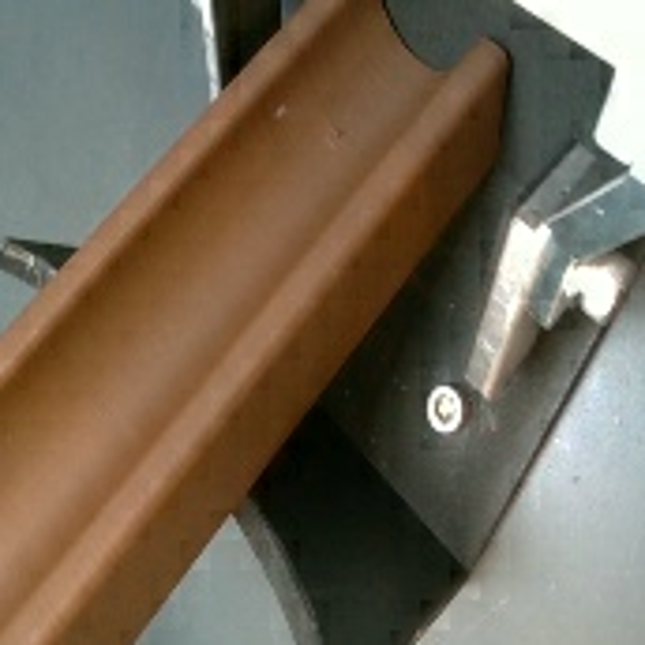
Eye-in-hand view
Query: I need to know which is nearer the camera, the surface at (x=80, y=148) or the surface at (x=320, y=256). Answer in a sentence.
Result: Out of the surface at (x=80, y=148) and the surface at (x=320, y=256), closest to the camera is the surface at (x=320, y=256).
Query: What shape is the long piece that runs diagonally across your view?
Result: It is a long, straight channel with a rounded groove along its length.
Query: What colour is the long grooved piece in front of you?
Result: It is brown.
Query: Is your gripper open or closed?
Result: I can't tell, because no gripper fingers can be clearly made out in this view.
